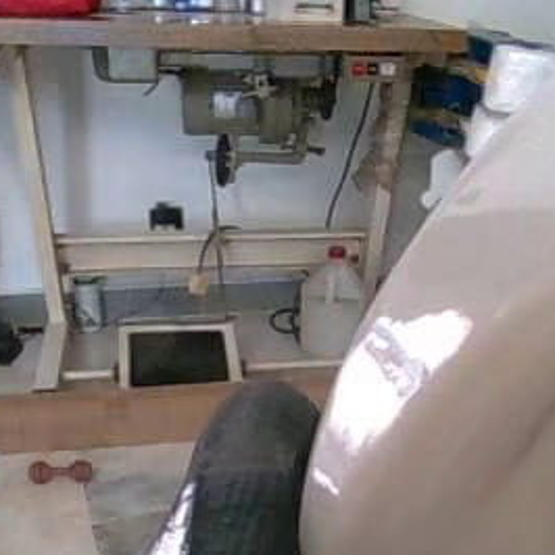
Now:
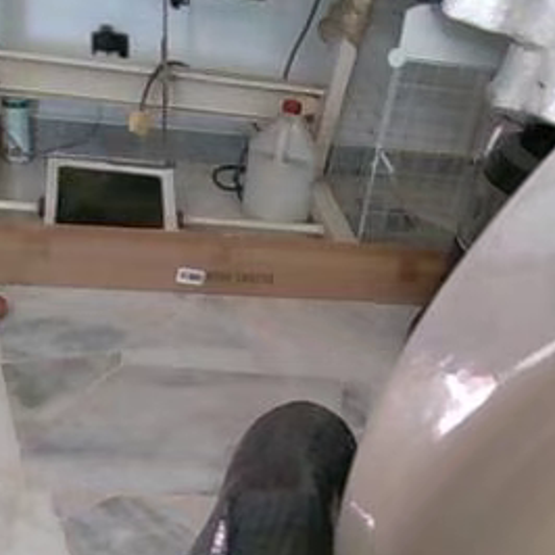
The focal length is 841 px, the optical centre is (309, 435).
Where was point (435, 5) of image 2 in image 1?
[458, 149]
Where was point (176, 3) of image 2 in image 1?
[222, 181]
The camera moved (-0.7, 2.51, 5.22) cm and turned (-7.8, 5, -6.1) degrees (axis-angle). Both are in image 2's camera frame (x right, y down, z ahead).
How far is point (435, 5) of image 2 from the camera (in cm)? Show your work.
Same point in image 1: (458, 149)
Lens distortion: small
Corrected for the turn = (458, 149) rotated by (7.8, -5, 6.1) degrees = (426, 34)
Parallax in y = 34 − 5 = 29 px
Pixels from centre = 34 − 435 = -401 px
Depth = (focal length × move down − pixels from centre × move ahead) / parallax = (841 × 2.51 − (-401) × 5.22) / 29 = (2110.91 − (-2093.22)) / 29 = 4204.13 / 29 = 145.0 cm
